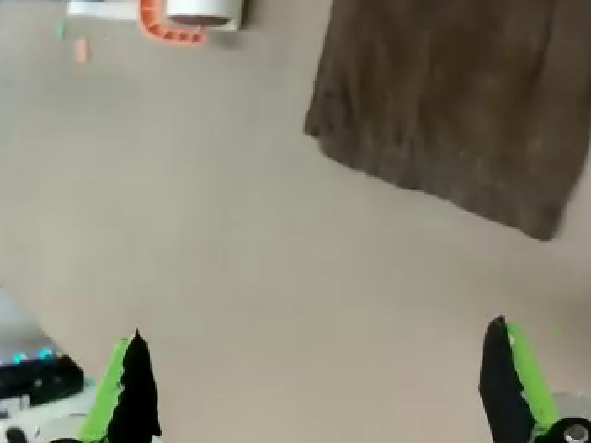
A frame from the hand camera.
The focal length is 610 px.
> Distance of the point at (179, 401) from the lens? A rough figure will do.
48 cm
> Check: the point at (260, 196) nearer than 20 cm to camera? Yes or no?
No
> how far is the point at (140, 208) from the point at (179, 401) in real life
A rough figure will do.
16 cm
